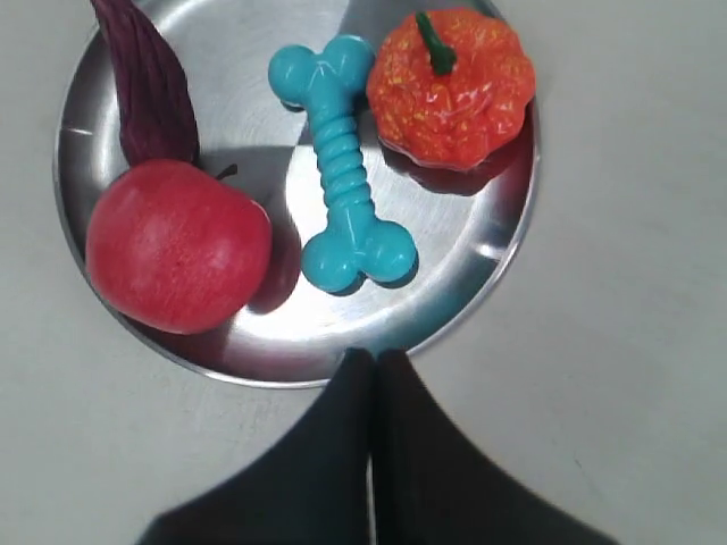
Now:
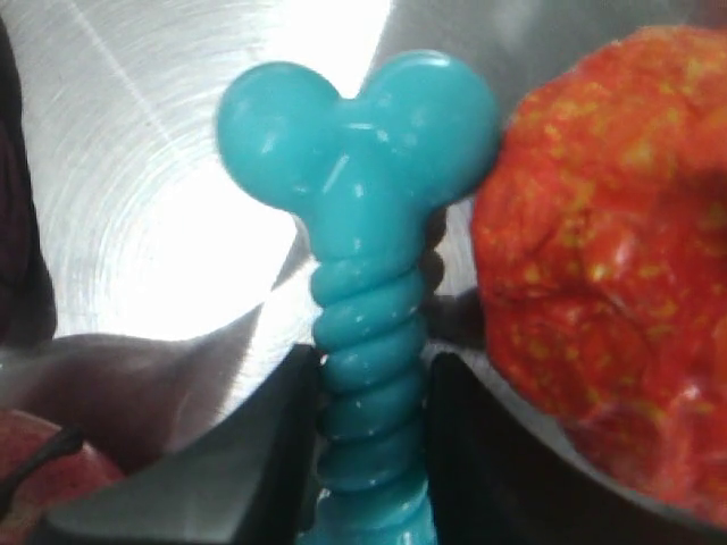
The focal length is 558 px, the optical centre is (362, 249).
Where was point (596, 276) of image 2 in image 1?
[397, 82]
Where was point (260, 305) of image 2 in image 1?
[293, 147]
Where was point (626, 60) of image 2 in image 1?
[405, 20]
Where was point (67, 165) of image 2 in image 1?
[210, 100]
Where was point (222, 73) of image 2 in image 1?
[270, 57]
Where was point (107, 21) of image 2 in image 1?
[223, 42]
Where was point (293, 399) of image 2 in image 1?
on the gripper
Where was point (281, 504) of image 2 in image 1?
on the gripper
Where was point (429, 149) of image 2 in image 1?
[348, 62]
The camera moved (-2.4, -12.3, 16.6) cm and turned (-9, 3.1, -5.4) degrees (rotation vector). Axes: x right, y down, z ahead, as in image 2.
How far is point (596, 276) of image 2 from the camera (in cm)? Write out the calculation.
In image 1: (397, 82)
Lens distortion: small
Corrected for the turn = (397, 82) rotated by (9, -3.1, 5.4) degrees = (389, -15)
Disparity in y = -15 − 276 = -291 px
Pixels from centre = -15 − 249 = -264 px
Depth = (focal length × move down − pixels from centre × move ahead) ÷ disparity = (558 × (-12.3) − (-264) × 16.6) ÷ (-291) = (-6863.4 − (-4382.4)) ÷ (-291) = -2481 ÷ (-291) = 8.5 cm
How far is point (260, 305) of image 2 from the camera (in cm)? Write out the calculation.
In image 1: (293, 147)
Lens distortion: small
Corrected for the turn = (293, 147) rotated by (9, -3.1, 5.4) degrees = (273, 44)
Disparity in y = 44 − 305 = -261 px
Pixels from centre = 44 − 249 = -205 px
Depth = (focal length × move down − pixels from centre × move ahead) ÷ disparity = (558 × (-12.3) − (-205) × 16.6) ÷ (-261) = (-6863.4 − (-3403)) ÷ (-261) = -3460.4 ÷ (-261) = 13.3 cm
